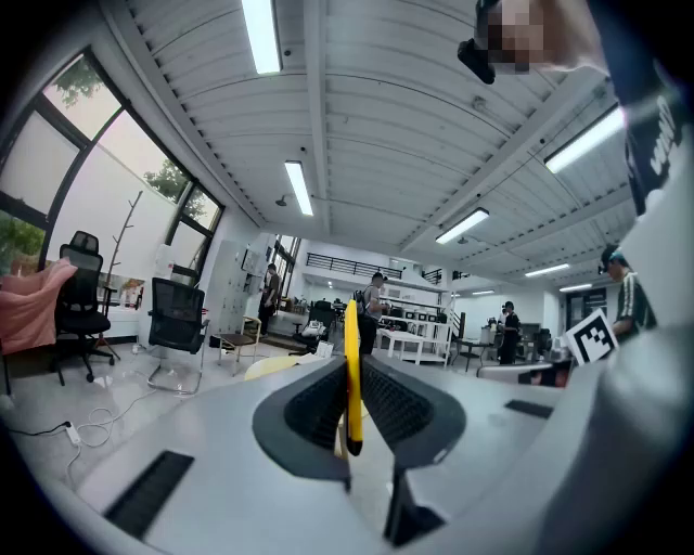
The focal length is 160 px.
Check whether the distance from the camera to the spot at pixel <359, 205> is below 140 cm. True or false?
False
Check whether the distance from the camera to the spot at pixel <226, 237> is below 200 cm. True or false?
False
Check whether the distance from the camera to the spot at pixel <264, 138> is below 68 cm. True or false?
False
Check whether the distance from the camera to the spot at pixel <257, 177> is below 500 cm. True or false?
True
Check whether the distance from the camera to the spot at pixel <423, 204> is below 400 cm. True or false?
True
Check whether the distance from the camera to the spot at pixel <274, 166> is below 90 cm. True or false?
False
